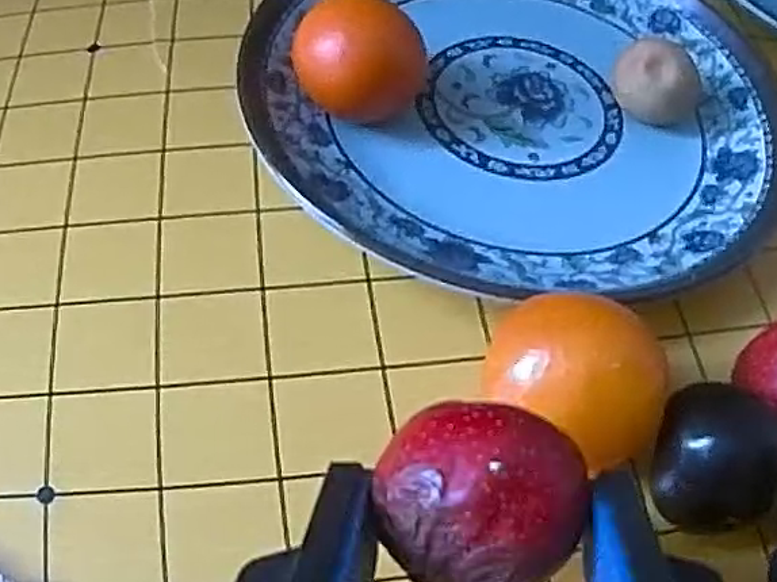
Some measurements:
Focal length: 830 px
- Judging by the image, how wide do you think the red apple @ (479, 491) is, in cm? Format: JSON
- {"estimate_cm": 3}
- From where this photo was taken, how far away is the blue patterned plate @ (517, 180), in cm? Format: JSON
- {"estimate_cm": 20}
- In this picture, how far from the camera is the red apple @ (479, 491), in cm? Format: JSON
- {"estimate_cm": 11}
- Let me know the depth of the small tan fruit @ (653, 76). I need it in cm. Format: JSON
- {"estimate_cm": 21}
